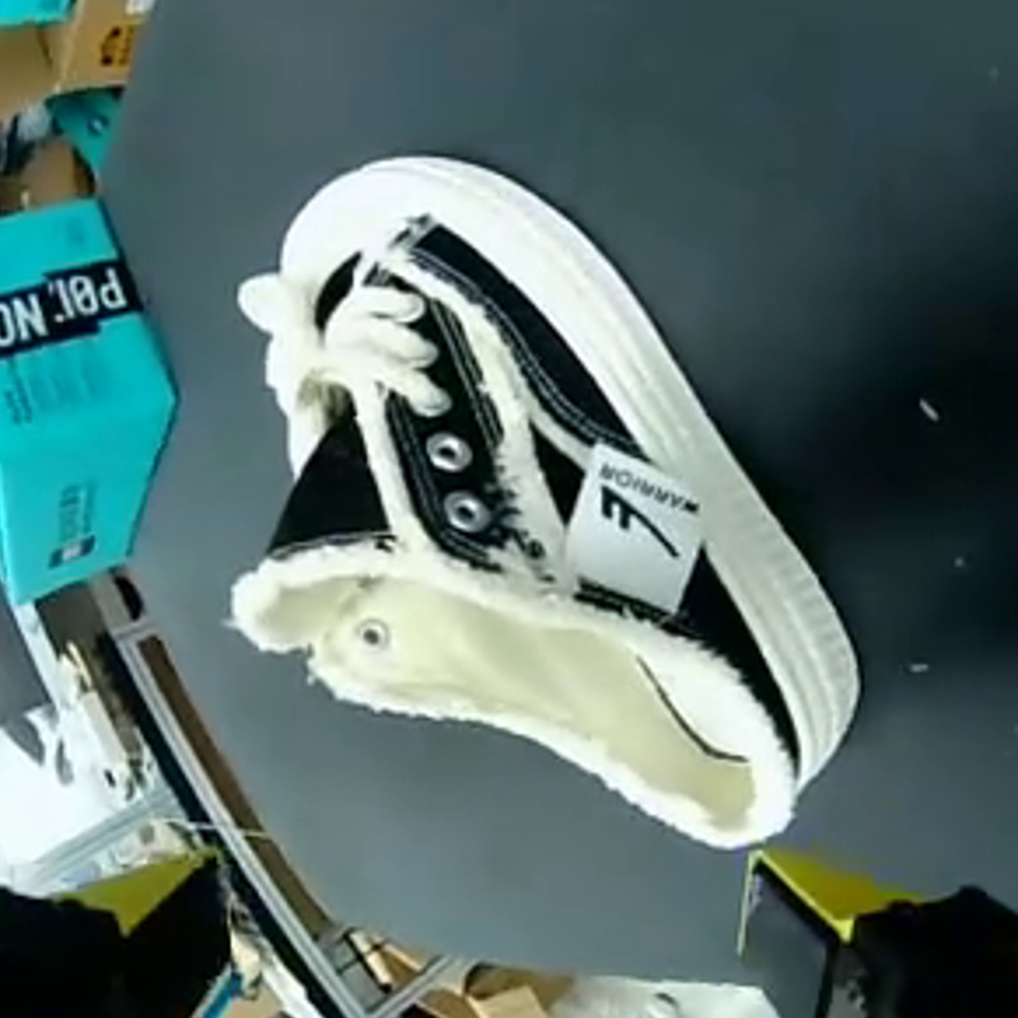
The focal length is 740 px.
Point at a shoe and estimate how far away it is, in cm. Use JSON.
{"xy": [522, 543], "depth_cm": 16.8}
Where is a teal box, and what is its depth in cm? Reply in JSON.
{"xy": [64, 404], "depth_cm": 44.6}
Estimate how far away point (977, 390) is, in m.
0.15
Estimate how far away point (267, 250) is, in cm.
34.6
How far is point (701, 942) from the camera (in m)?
0.30
